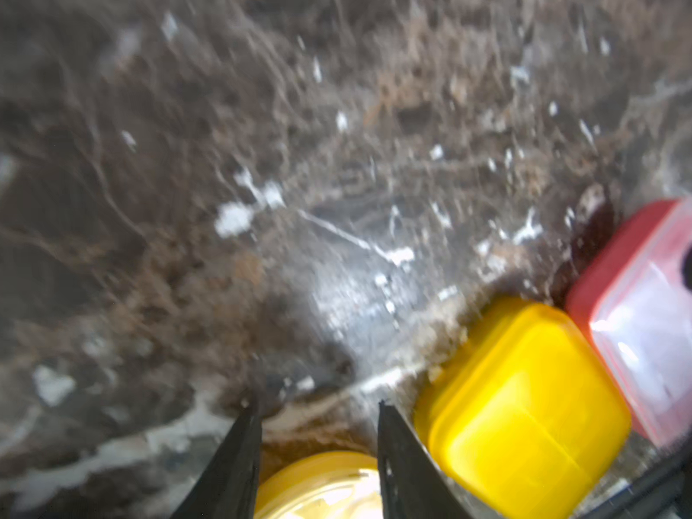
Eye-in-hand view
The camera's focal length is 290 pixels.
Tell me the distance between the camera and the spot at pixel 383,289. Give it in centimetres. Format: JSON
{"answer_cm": 10.3}

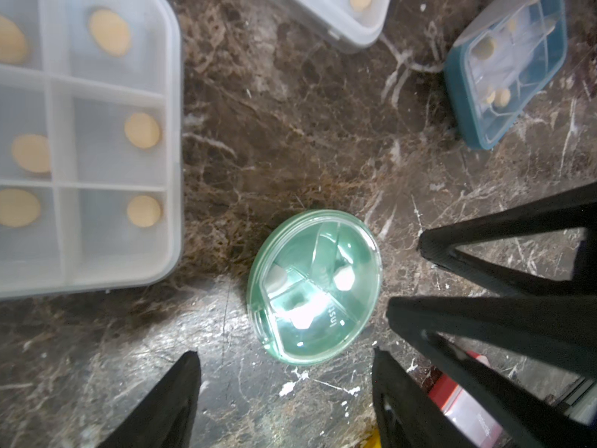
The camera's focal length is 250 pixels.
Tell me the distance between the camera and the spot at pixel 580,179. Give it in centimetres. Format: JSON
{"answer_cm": 29.4}

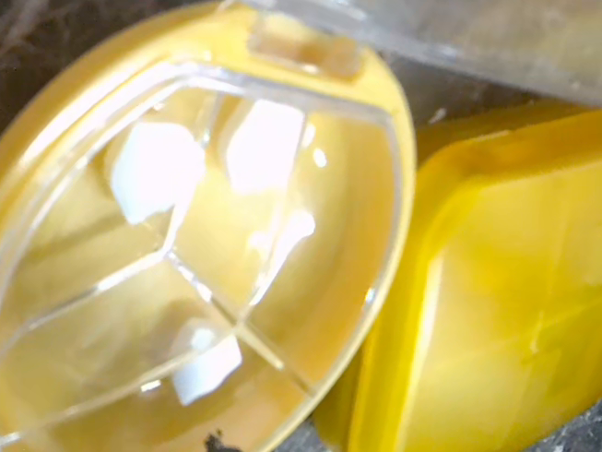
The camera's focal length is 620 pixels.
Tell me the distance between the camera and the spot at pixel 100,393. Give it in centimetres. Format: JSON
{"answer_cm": 9.0}

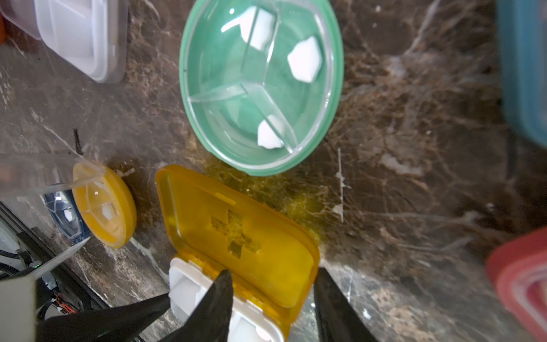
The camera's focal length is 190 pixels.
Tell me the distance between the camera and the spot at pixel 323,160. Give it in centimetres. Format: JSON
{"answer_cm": 9.2}

